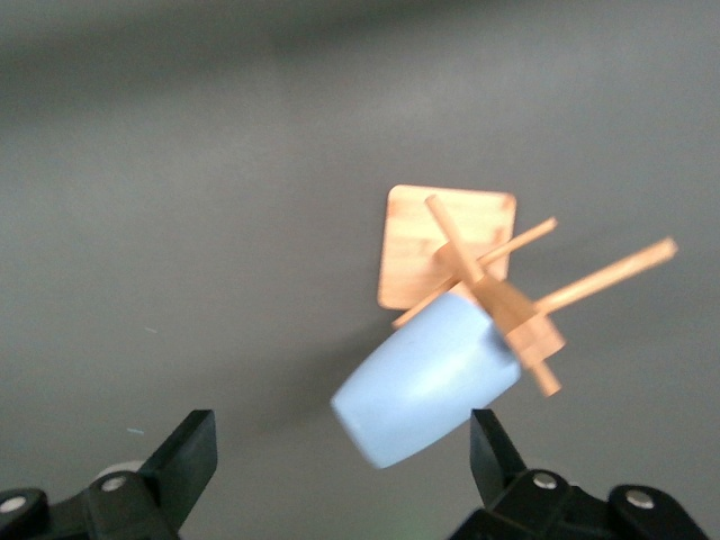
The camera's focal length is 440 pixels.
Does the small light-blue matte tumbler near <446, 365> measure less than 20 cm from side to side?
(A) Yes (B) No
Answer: A
